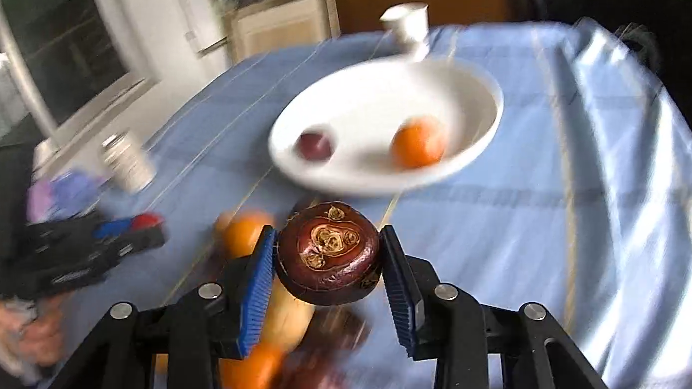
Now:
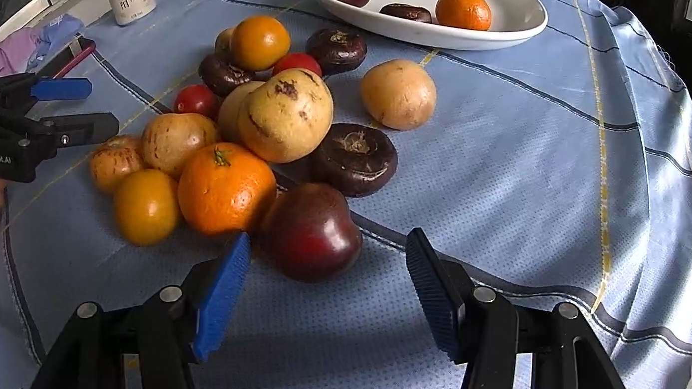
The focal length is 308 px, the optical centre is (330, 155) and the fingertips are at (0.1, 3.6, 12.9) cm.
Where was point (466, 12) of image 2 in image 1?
[417, 150]
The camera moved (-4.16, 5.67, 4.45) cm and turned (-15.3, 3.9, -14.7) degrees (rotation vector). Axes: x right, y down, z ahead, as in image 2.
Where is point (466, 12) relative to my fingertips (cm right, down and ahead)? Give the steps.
In image 1: (417, 150)
Lens distortion: too large to triangulate
Depth by eye ≈ 20.5 cm
Right of the camera ≈ 10.7 cm
Down from the camera ≈ -11.2 cm
From the fingertips = (right, down, depth) - fingertips = (10.7, -11.2, 20.5) - (0.1, 3.6, 12.9) = (10.6, -14.8, 7.6) cm
Between the fingers? no
